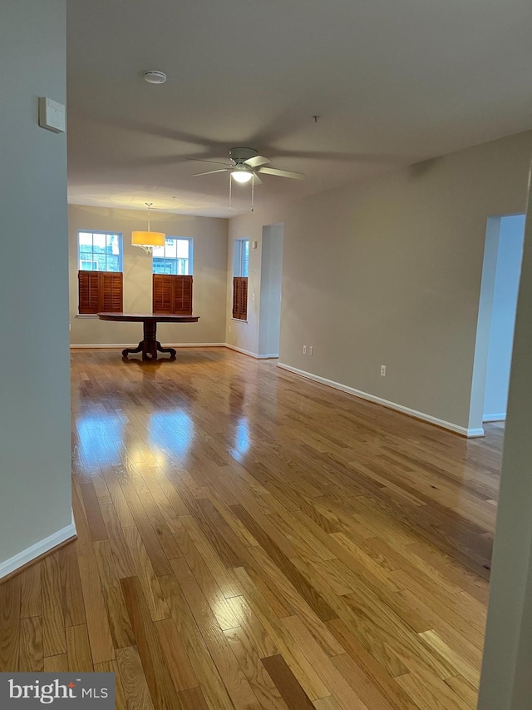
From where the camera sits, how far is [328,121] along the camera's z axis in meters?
3.67

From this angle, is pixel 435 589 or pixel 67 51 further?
pixel 67 51

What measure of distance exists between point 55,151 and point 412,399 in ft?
13.0

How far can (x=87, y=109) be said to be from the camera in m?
3.63

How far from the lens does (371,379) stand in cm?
553

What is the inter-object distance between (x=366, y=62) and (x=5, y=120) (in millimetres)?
1944

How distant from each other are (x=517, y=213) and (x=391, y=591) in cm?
310

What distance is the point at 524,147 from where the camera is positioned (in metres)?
3.69

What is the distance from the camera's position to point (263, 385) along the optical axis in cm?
620

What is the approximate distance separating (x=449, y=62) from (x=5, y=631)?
11.1ft

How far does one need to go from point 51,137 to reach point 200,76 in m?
1.35

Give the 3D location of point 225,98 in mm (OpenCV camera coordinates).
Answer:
(-276, -1750, 3332)

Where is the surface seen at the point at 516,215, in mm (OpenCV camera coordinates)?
(2003, -1116, 3895)

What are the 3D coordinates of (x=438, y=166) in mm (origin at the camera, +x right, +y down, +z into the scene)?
(1598, -1748, 4516)

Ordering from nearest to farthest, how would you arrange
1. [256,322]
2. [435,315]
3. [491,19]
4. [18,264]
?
1. [18,264]
2. [491,19]
3. [435,315]
4. [256,322]

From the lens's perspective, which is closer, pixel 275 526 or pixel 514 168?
pixel 275 526

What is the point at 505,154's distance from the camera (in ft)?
12.7

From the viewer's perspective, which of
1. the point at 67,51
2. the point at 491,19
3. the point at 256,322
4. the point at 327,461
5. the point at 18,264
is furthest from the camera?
the point at 256,322

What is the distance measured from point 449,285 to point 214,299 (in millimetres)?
5903

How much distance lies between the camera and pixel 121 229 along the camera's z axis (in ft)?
28.9

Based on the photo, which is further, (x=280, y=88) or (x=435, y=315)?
(x=435, y=315)

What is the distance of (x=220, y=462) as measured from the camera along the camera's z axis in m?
3.43

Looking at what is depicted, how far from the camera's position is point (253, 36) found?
8.18ft
